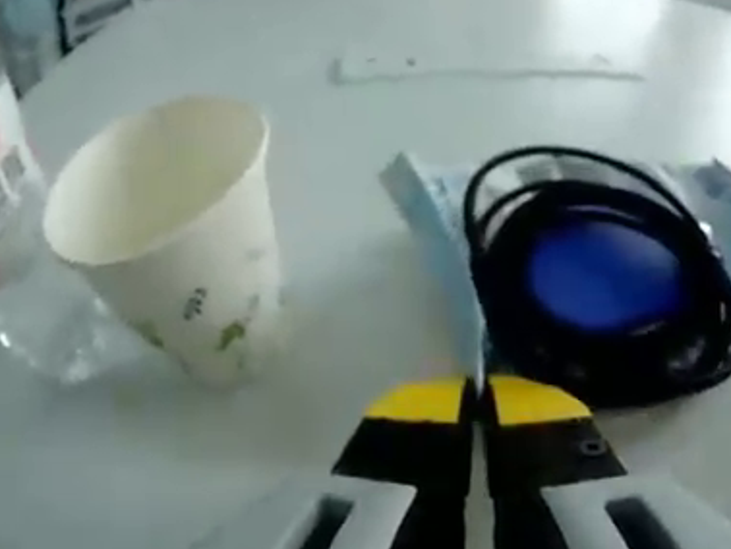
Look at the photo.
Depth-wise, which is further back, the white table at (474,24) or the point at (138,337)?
white table at (474,24)

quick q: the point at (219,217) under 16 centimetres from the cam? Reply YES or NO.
YES

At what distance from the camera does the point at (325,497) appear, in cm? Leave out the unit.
6.9

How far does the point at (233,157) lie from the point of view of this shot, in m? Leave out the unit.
0.116

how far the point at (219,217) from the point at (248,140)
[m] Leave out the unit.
0.032

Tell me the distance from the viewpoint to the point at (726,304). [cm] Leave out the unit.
10.9

